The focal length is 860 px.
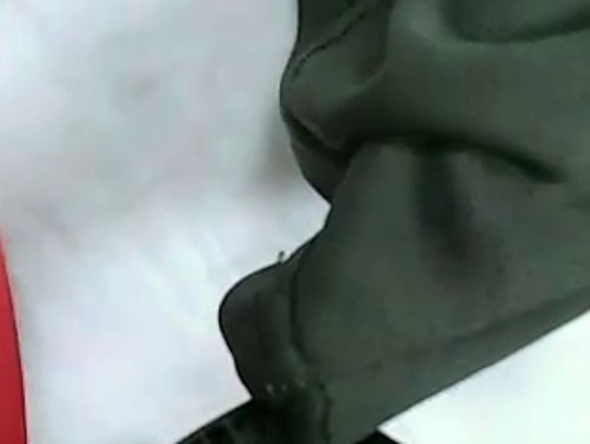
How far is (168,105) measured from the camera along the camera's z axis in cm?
18.8

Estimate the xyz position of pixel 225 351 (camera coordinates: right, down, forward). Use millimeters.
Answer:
(-17, 31, 205)

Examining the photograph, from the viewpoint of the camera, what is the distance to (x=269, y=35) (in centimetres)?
18.3

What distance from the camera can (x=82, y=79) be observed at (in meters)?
0.188

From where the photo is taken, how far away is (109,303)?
0.204 metres

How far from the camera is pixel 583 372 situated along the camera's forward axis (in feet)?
0.661

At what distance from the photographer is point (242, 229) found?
19.6cm

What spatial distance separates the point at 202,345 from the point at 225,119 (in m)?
0.055

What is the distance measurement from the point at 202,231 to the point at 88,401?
0.176 feet

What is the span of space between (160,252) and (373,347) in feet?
0.267

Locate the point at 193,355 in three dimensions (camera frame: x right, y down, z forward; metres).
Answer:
(-0.025, 0.032, 0.206)

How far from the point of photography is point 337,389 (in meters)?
0.130

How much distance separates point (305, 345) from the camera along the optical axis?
5.14 inches

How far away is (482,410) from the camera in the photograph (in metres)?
0.206

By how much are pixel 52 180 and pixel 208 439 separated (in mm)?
93

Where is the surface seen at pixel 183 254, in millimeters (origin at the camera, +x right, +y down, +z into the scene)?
(-25, 7, 199)

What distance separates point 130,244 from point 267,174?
36mm
